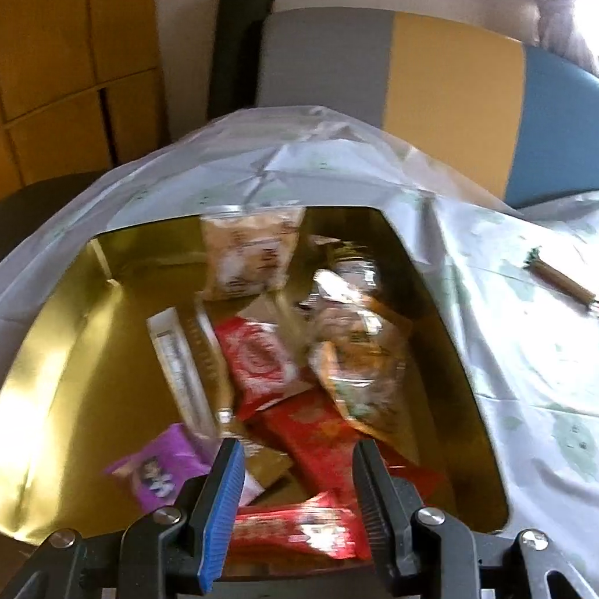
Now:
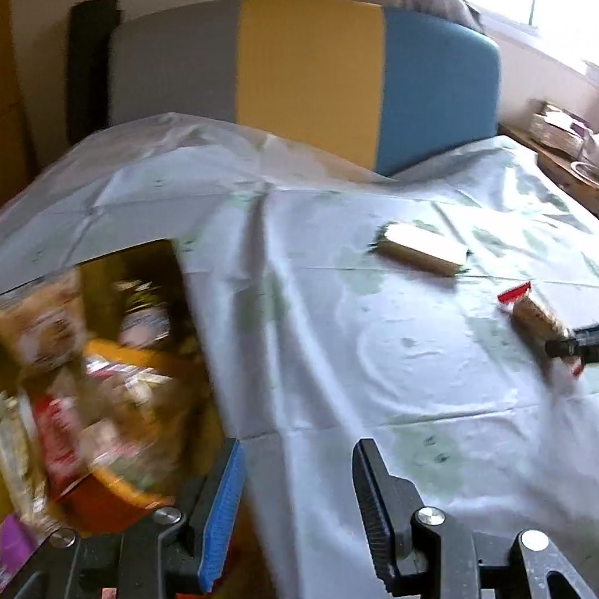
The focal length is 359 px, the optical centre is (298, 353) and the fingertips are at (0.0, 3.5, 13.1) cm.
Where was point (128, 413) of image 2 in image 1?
[352, 343]
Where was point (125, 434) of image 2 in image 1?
[343, 362]
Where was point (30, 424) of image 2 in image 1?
[213, 340]
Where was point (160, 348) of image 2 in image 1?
[375, 296]
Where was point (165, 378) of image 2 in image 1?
[386, 321]
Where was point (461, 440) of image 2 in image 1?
[595, 435]
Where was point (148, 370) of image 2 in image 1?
[369, 310]
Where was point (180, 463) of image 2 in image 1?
[390, 400]
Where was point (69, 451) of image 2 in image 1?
[271, 370]
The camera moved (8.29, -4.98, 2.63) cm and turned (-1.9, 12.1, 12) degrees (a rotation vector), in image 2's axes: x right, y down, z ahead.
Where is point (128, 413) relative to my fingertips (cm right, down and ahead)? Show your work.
Match in image 1: (352, 343)
Lens distortion: too large to triangulate
Depth by eye ≈ 18.8 cm
Right of the camera ≈ -9.7 cm
Down from the camera ≈ 3.5 cm
Offset = (right, down, depth) - fingertips = (-9.7, 3.5, 18.8) - (0.0, 3.5, 13.1) = (-9.7, 0.0, 5.7) cm
Would the fingertips close on that exact spot? no
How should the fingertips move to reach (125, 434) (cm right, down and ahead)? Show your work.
Match in image 1: (343, 362)
Lens distortion: too large to triangulate
Depth by eye ≈ 18.3 cm
Right of the camera ≈ -9.8 cm
Down from the camera ≈ 4.6 cm
Offset = (right, down, depth) - fingertips = (-9.8, 4.6, 18.3) - (0.0, 3.5, 13.1) = (-9.8, 1.1, 5.2) cm
Would the fingertips close on that exact spot? no
